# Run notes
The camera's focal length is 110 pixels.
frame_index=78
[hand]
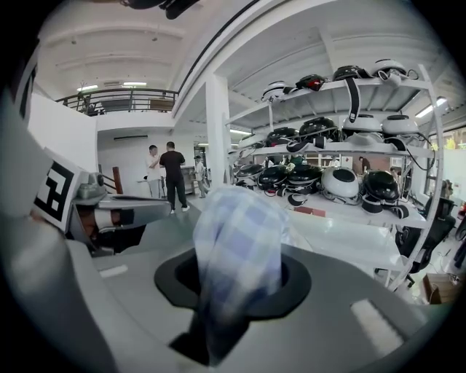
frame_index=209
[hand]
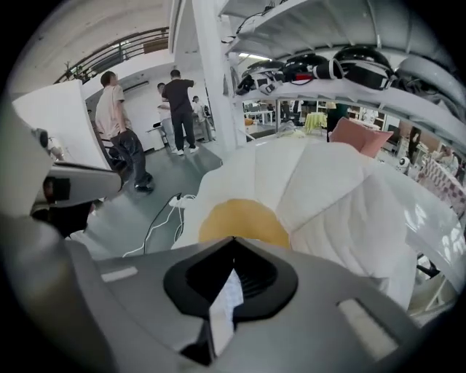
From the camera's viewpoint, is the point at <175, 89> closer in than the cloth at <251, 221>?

No.

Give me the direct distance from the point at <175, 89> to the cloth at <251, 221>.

2.20 m.

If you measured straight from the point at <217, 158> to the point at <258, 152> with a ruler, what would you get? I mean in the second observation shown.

1.20 m.

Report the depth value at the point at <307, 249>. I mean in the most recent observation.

0.28 m.

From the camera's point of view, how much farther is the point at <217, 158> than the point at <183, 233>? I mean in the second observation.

1.16 m.

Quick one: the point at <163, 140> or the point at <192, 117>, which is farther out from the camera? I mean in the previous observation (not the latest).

The point at <163, 140>.

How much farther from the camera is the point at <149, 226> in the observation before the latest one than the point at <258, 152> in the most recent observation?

1.24 m.

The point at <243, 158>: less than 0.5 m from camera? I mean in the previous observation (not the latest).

No.

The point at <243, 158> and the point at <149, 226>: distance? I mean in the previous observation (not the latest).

2.16 m.

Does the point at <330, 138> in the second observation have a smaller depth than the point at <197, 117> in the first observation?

Yes.

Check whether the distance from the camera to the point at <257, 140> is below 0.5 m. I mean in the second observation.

No.

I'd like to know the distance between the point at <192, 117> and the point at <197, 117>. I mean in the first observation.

0.17 m.

